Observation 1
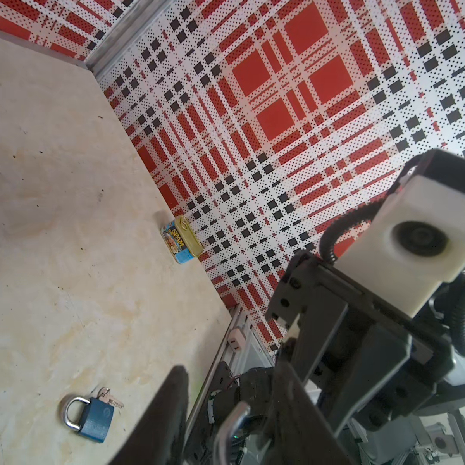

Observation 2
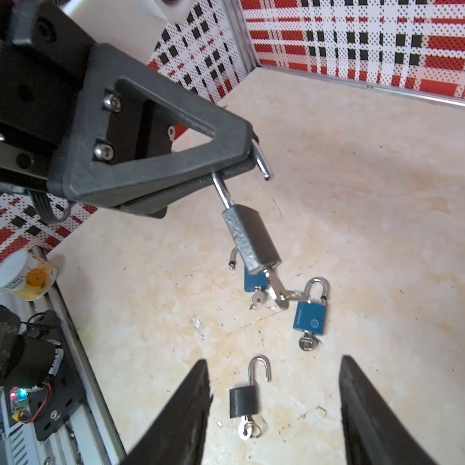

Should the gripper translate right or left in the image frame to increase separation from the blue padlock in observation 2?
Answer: Left.
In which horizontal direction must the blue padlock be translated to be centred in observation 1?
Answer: Right.
